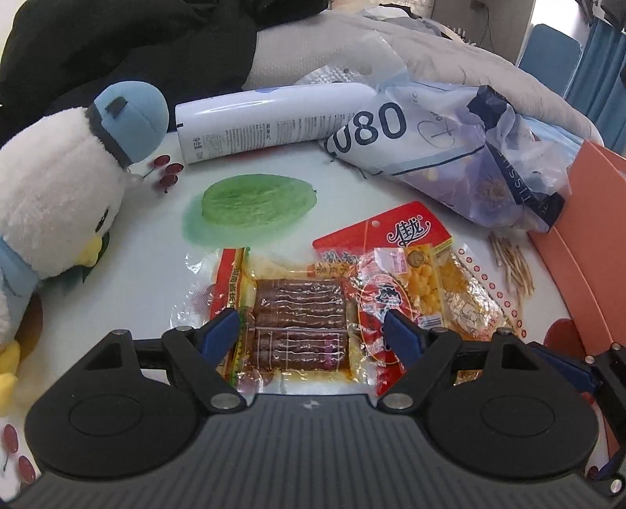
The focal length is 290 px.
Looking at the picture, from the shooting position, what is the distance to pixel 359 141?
239mm

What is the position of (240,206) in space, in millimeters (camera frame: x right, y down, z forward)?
(-55, -30, 219)

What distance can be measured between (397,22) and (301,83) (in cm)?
74.8

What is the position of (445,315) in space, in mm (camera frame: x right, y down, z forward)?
(81, 43, 163)

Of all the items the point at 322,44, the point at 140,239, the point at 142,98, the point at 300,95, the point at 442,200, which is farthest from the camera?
the point at 322,44

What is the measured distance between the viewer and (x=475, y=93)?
175 mm

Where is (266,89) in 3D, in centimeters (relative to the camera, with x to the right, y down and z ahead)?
(-4.3, -14.5, 24.2)

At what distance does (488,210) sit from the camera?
199 mm

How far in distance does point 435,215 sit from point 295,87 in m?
0.17

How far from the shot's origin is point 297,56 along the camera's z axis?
0.33 meters

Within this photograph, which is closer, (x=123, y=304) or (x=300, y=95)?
(x=123, y=304)

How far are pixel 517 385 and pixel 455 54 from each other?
660 mm

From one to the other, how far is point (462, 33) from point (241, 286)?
207.6 cm

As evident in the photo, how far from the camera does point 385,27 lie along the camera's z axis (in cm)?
46.3

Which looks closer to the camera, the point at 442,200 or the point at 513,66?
the point at 442,200

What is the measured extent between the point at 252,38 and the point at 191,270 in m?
0.33

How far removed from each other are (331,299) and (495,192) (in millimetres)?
148

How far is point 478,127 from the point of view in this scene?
0.593ft

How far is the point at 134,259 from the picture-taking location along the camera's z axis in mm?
180

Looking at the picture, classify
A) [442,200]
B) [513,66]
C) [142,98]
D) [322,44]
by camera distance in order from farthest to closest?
1. [513,66]
2. [322,44]
3. [442,200]
4. [142,98]

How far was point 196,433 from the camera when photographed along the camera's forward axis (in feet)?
0.15

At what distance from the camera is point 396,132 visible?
22.2 centimetres

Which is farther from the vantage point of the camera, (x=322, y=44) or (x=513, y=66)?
(x=513, y=66)
